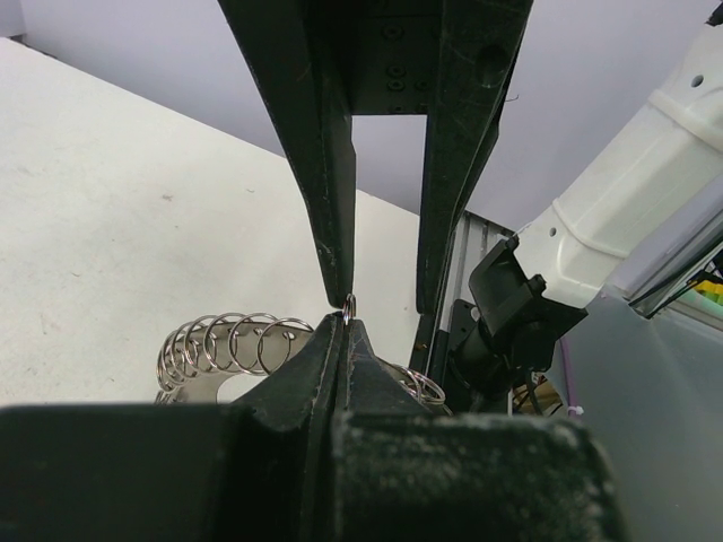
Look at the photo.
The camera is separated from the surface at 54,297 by 37 cm.
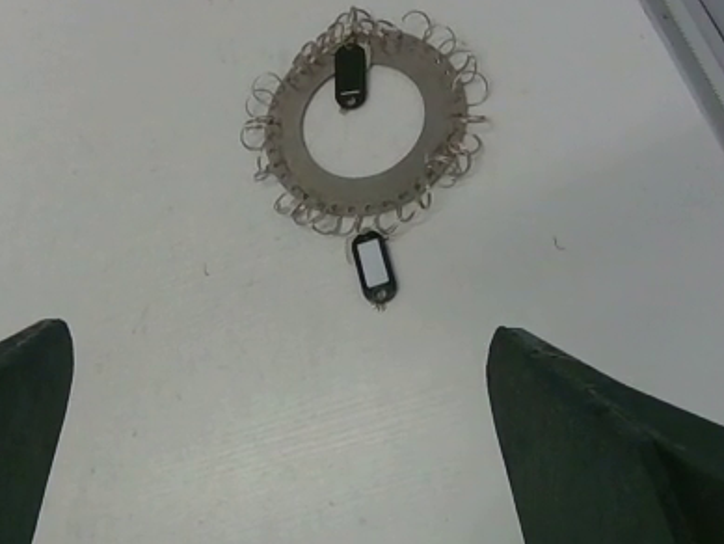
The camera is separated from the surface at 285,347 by 47 cm.
